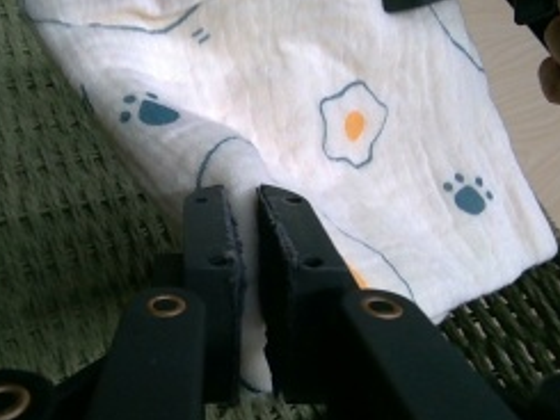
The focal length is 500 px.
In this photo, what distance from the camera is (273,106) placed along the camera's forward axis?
6.60 inches

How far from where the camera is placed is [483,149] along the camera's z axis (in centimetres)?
19.8

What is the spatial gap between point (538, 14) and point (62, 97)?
0.761 ft

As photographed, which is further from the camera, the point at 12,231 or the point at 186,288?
the point at 12,231

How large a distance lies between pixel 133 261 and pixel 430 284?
139 mm

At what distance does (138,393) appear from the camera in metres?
0.05

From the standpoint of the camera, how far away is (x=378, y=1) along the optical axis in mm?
177

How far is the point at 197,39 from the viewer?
0.515 ft

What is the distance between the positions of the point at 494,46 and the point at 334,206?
1.736 feet

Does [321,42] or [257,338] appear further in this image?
[321,42]

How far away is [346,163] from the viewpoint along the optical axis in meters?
0.17

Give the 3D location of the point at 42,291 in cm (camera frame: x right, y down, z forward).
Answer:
(-10.7, 3.7, 21.2)

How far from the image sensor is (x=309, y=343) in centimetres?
8.0

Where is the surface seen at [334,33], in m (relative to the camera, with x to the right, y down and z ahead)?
(0.018, -0.061, 0.175)

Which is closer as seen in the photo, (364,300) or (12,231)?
(364,300)

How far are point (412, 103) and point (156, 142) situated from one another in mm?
110

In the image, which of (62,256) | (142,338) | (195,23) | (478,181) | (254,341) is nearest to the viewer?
(142,338)

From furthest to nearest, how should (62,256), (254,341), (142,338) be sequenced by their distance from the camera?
(62,256), (254,341), (142,338)

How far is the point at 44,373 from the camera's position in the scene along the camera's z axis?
0.20 m

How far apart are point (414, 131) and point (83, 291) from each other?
0.519ft

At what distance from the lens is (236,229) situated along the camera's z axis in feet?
0.33

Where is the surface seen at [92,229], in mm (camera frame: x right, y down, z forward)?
(-94, 10, 238)

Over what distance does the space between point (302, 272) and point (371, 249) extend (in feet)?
0.30
